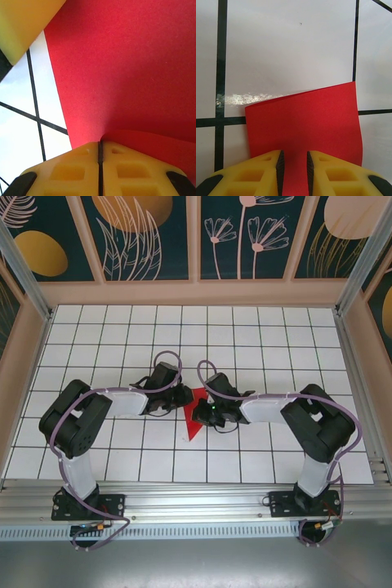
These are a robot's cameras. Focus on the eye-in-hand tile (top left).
left or right for the sheet at (151, 48) Answer: right
wrist view, how much up or down to line the jaws with the sheet at (151, 48) in inches? No need to be exact. Answer: up: 2
Camera-to-sheet at (151, 48) range in inches? No need to be exact. Digits only. Answer: 3
